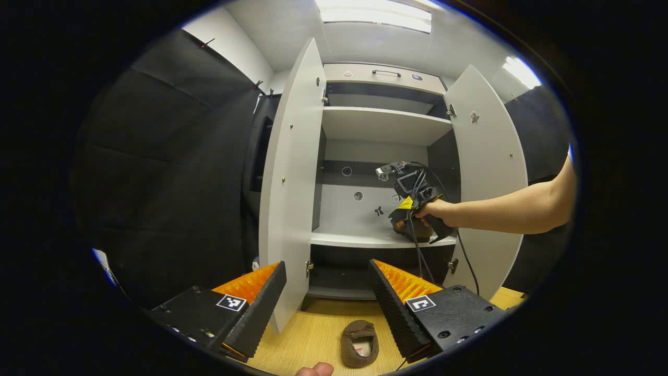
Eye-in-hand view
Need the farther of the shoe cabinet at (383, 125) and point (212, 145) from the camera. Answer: point (212, 145)
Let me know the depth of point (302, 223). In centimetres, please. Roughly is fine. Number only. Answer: 34
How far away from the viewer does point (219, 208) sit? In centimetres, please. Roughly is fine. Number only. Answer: 72
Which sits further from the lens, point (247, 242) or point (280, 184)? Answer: point (247, 242)
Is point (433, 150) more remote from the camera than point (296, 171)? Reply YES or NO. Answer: YES
